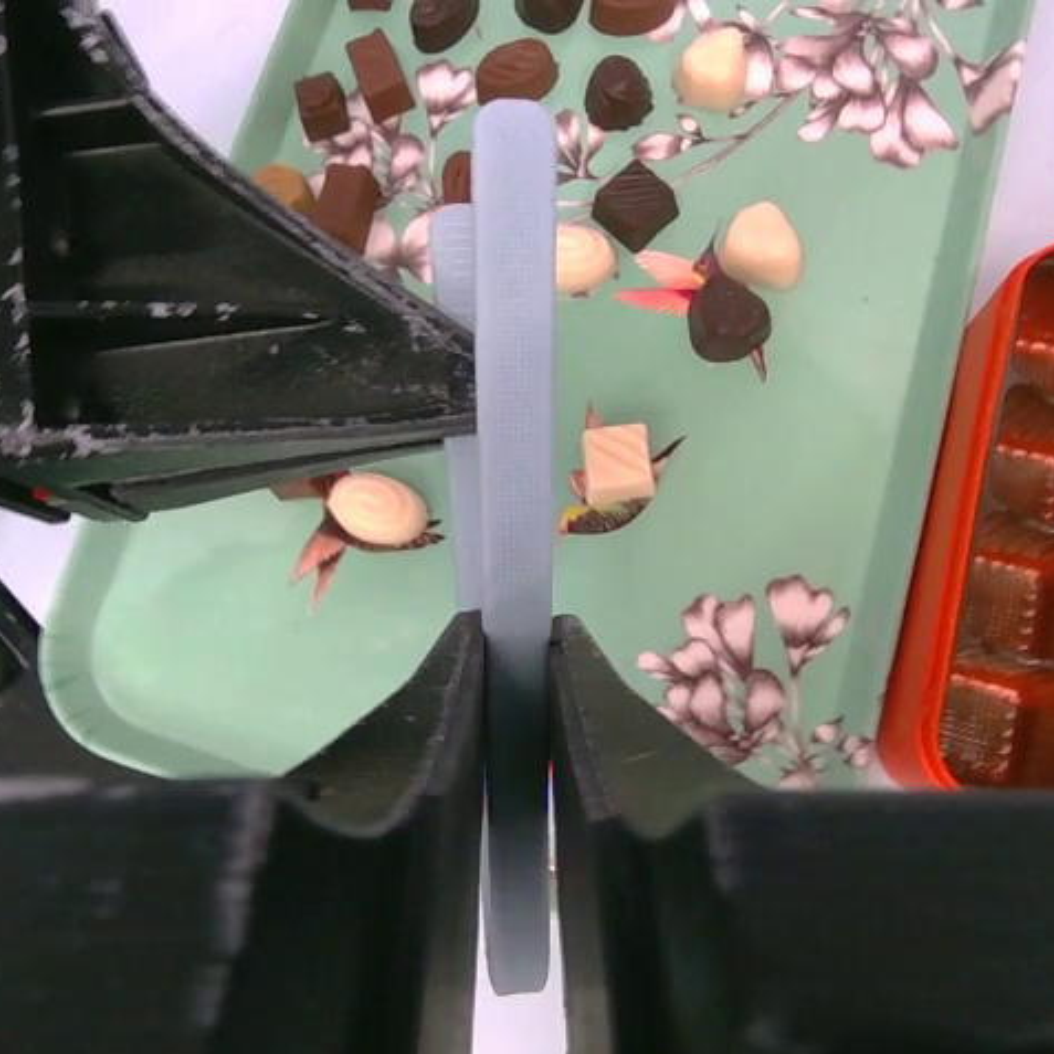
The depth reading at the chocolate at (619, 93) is 35.1 cm.
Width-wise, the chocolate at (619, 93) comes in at 2.6 cm.
